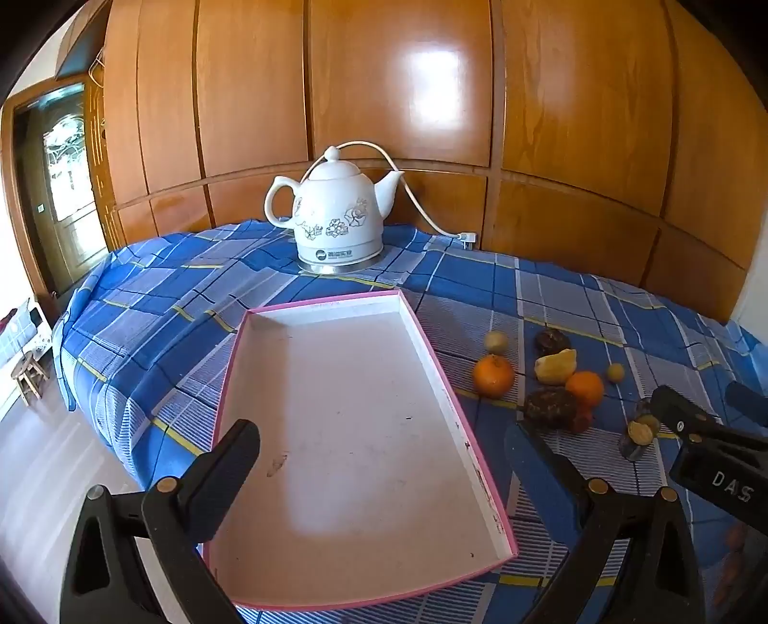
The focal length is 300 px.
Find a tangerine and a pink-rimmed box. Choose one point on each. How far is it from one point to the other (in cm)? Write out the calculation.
Tangerine: pixel (492, 373), depth ≈ 24.6 cm
Pink-rimmed box: pixel (369, 497), depth ≈ 18.7 cm
Gap across the image ≈ 13.3 cm
Depth gap = 24.6 − 18.7 = 5.9 cm
Total distance = √(gap across the image² + depth gap²) = √(13.3² + 5.9²) = 14.5 cm
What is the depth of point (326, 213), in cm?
40.5
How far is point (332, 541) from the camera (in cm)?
15.9
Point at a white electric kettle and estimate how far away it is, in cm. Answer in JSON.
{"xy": [340, 209], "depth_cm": 40.4}
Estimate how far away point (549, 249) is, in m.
0.51
